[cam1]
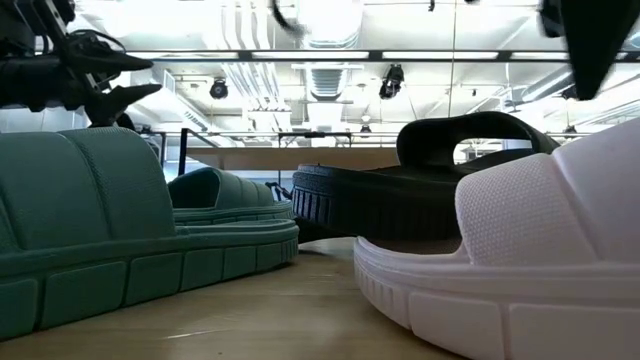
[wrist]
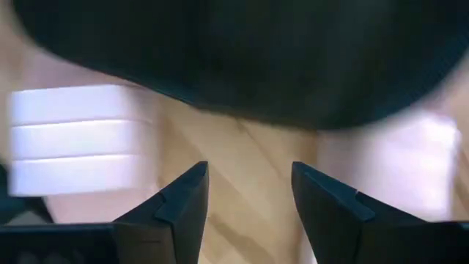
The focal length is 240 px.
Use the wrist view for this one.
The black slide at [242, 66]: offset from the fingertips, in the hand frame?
0.1 inches left, 1.5 inches up and 3.4 inches forward.

